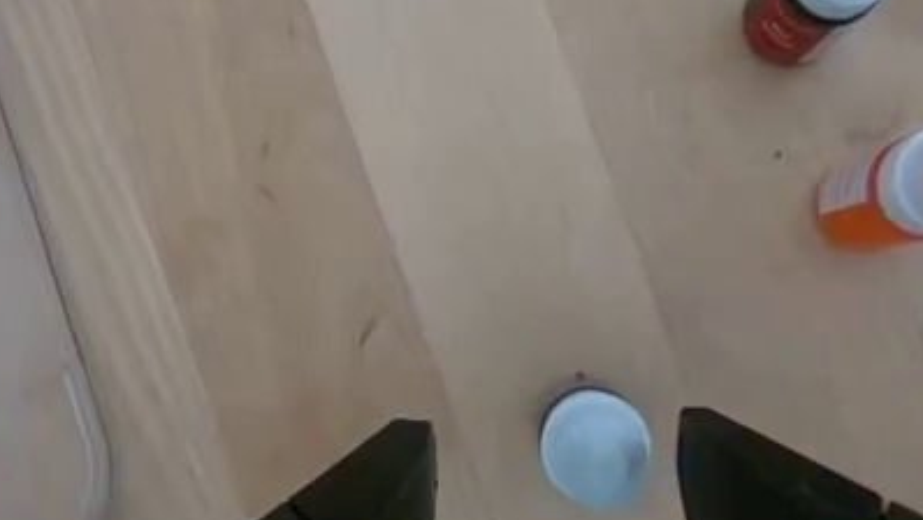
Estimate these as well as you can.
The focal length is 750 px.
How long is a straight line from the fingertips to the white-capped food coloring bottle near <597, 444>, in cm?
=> It's 0.8 cm.
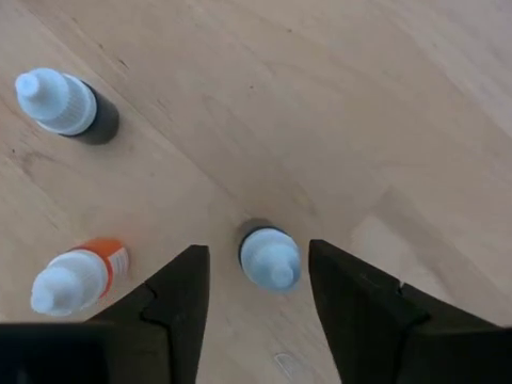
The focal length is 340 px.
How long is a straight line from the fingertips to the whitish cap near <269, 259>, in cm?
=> It's 1.8 cm.
